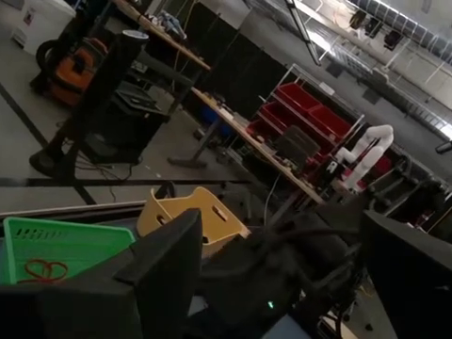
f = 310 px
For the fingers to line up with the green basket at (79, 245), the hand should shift 0.242 m left.
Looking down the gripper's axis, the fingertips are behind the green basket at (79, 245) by 0.242 m.
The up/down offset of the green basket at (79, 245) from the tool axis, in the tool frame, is 0.170 m down.
